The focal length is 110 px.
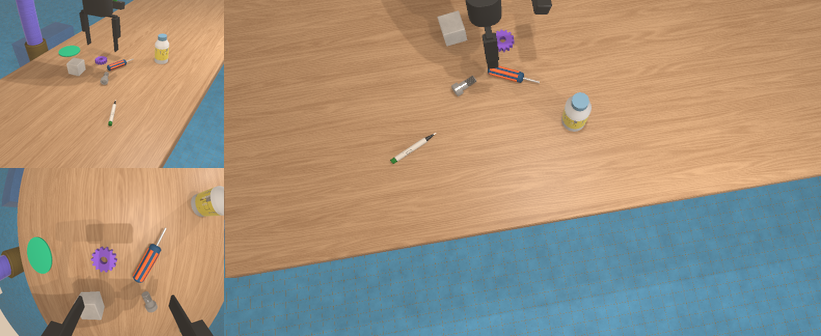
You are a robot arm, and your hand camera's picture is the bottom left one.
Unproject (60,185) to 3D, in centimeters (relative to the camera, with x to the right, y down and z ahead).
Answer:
(-11.0, -13.2, 17.4)

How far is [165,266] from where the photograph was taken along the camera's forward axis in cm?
18.5

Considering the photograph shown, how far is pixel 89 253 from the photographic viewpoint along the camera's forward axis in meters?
0.198

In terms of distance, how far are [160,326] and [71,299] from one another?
0.245m

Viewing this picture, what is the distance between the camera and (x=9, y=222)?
1.066 m

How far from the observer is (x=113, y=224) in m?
0.180

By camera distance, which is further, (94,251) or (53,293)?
(53,293)

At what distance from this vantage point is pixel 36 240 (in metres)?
0.204

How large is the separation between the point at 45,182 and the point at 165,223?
10.64 inches

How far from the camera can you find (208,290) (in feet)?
0.607

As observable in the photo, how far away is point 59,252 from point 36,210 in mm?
116

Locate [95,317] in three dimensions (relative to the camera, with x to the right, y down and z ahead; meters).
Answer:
(-0.036, 0.126, 0.181)

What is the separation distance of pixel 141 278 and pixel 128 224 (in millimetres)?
95

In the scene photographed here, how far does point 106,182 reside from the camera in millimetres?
163

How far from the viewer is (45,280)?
0.230 meters

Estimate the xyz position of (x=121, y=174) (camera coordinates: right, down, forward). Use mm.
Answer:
(13, -138, 156)

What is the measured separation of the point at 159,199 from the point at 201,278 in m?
0.200

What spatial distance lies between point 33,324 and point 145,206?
2896mm

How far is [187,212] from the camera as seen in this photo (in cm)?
15.5
